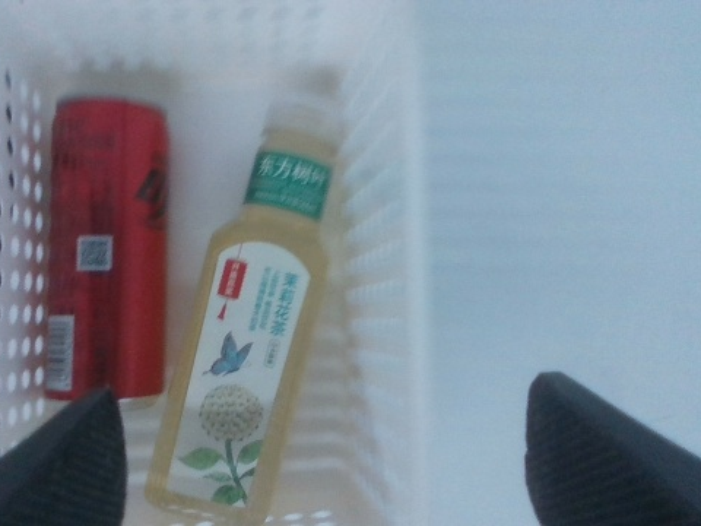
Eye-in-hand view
**Which side of the fingers is the red can near (x=108, y=241) on, and how far over?**
9.5 cm left

**What left-right shift would put the TCP in line with the yellow tea bottle near (x=254, y=330)?**
2.7 cm left

**In the direction the fingers point, how far is the yellow tea bottle near (x=254, y=330) ahead of the jaws?**
roughly 15.6 cm

**After going 9.3 cm forward, am I still short of the red can near (x=108, y=241)? Return a boolean.**
true

